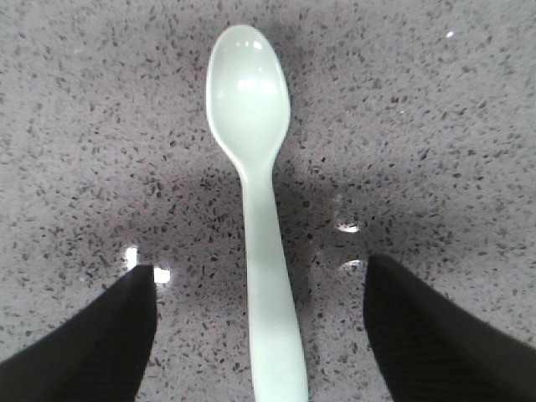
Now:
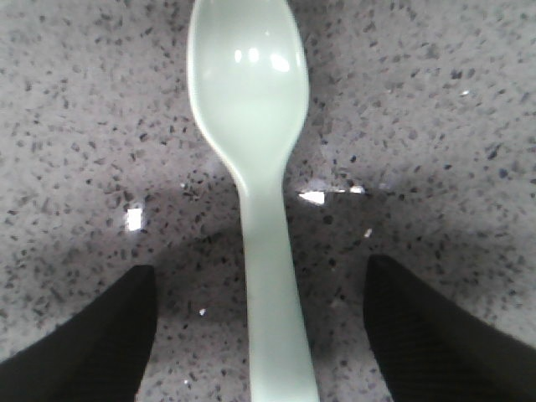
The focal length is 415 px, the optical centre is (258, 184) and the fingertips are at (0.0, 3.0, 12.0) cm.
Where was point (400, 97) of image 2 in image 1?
[355, 115]
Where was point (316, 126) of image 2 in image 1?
[296, 136]
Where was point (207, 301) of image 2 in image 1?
[216, 266]
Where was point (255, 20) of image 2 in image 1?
[252, 61]
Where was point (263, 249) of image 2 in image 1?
[258, 225]
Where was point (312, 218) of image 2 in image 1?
[294, 202]
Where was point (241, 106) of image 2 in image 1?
[242, 118]
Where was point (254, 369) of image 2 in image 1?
[252, 324]
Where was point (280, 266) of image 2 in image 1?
[272, 238]
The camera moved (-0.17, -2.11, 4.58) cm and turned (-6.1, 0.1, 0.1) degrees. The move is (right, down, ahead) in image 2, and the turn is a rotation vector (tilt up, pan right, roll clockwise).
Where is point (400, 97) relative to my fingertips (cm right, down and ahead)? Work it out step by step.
In image 1: (355, 115)
Lens distortion: small
Without the rotation = (355, 115) rotated by (6.1, -0.1, -0.1) degrees = (356, 68)
Disparity in x = 356 - 400 = -44 px
Pixels from centre = 356 - 258 = 98 px
Depth = (focal length * move right - pixels from centre * move ahead) / disparity = (415 * (-0.17) - 98 * 4.58) / (-44) = (-70.55 - 448.84) / (-44) = -519.39 / (-44) = 11.8 cm
Right of the camera = (x - centre x) * depth / focal length = (400 - 258) * 11.8 / 415 = 4.0 cm
Down from the camera = (y - centre y) * depth / focal length = (97 - 184) * 11.8 / 415 = -2.5 cm
From the fingertips = (right, down, depth) - fingertips = (4.0, -2.5, 11.8) - (0.0, 3.0, 12.0) = (4.0, -5.5, -0.2) cm
Would the fingertips close on that exact spot? no
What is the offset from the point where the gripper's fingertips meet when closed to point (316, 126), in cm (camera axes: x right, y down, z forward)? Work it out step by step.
In image 1: (296, 136)
Lens distortion: small
Without the rotation = (296, 136) rotated by (6.1, -0.1, -0.1) degrees = (296, 90)
Disparity in y = 90 - 126 = -36 px
Pixels from centre = 90 - 184 = -94 px
Depth = (focal length * move down - pixels from centre * move ahead) / disparity = (415 * (-2.11) - (-94) * 4.58) / (-36) = (-875.65 - (-430.52)) / (-36) = -445.13 / (-36) = 12.4 cm
Right of the camera = (x - centre x) * depth / focal length = (316 - 258) * 12.4 / 415 = 1.7 cm
Down from the camera = (y - centre y) * depth / focal length = (126 - 184) * 12.4 / 415 = -1.7 cm
From the fingertips = (right, down, depth) - fingertips = (1.7, -1.7, 12.4) - (0.0, 3.0, 12.0) = (1.7, -4.7, 0.4) cm
Would the fingertips close on that exact spot? no
